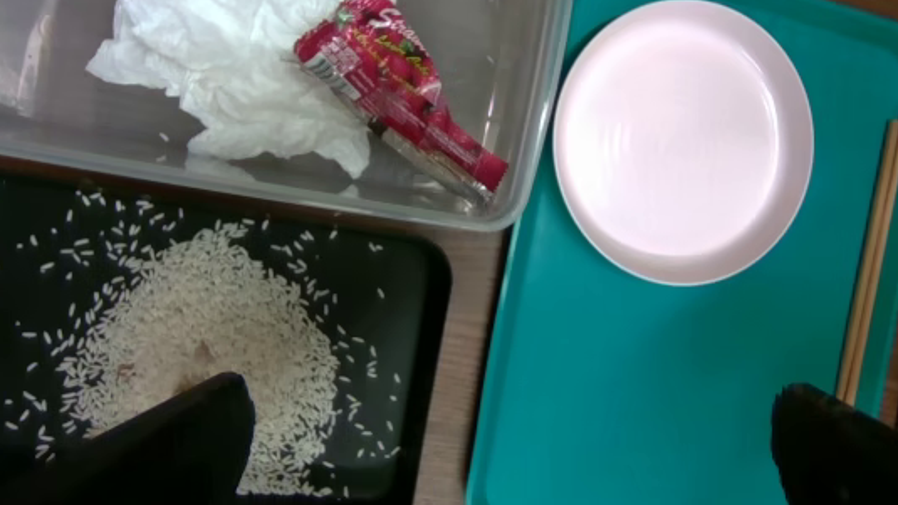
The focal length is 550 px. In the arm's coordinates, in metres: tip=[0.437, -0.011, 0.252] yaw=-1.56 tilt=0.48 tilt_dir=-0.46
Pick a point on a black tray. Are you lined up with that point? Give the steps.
Black tray: pixel (22, 207)
Spot straight below the gripper: (420, 250)
Gap right in the image ≈ -0.217 m
Gap up in the image ≈ 0.027 m
Image right, in the arm's axes = (cos(yaw), sin(yaw)) = (cos(-1.56), sin(-1.56)) = (0.011, -1.000)
Image up, in the arm's axes = (-sin(yaw), cos(yaw)) = (1.000, 0.011)
Move = gap right × image right + gap up × image up = -0.217 × (0.011, -1.000) + 0.027 × (1.000, 0.011) = (0.025, 0.217) m
Goal = tip + move = (0.437, -0.011) + (0.025, 0.217) = (0.462, 0.206) m
Distance to move = √(0.025² + 0.217²) = 0.218 m
Lined up (within 0.02 m)? 0.218 ≥ 0.02, so no
